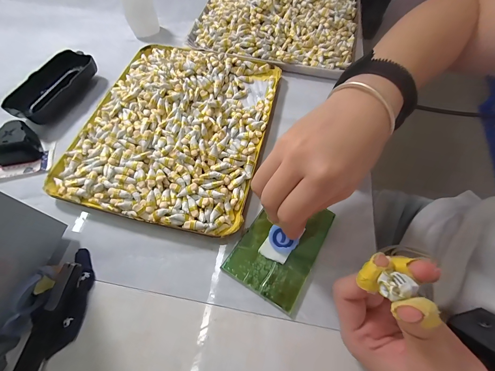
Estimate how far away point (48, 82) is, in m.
0.287
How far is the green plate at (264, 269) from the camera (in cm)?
22.4
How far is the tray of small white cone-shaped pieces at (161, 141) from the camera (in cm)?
27.6
